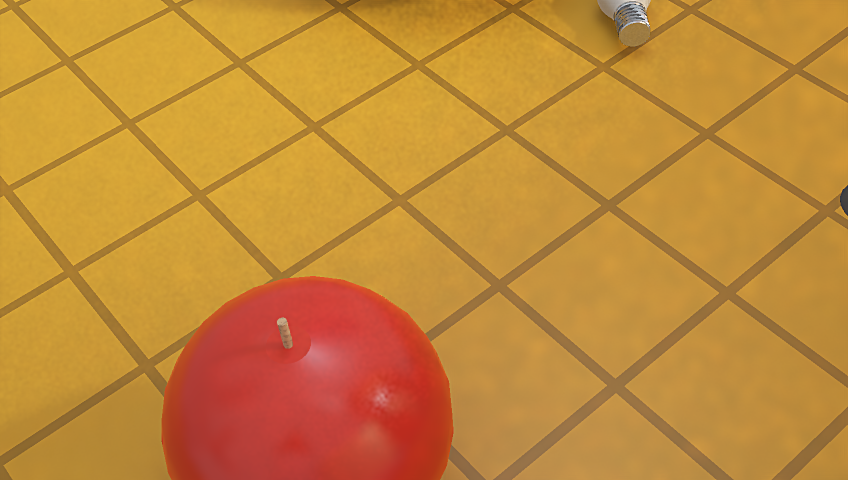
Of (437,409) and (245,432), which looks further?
(437,409)

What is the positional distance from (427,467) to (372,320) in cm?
4.2

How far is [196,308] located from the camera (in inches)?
14.57

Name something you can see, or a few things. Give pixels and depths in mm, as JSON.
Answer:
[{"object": "bulb", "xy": [628, 19], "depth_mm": 433}]

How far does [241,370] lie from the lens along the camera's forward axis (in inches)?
10.33

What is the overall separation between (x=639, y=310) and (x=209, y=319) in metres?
0.153

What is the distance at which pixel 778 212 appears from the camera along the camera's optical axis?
383mm

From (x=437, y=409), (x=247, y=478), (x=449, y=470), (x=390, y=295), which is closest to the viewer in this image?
(x=247, y=478)

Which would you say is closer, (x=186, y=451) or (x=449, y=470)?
(x=186, y=451)

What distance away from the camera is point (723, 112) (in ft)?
1.375

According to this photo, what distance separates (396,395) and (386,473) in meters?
0.020

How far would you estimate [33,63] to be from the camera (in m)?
0.466

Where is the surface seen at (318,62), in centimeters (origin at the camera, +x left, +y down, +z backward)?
(4.7, -7.9, -45.5)

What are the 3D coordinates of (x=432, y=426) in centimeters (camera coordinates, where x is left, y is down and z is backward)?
(-0.2, 5.0, -27.2)

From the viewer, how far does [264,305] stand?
0.906 ft

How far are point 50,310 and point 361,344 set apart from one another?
160mm

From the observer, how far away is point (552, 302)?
0.362 meters

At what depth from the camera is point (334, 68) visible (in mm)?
451
